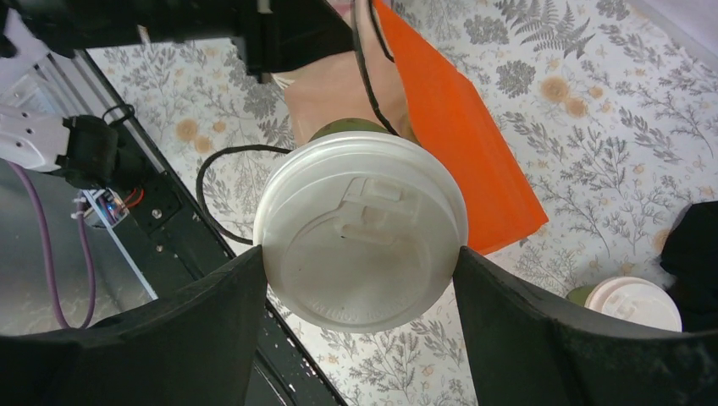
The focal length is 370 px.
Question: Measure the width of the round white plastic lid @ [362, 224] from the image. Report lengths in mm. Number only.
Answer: 78

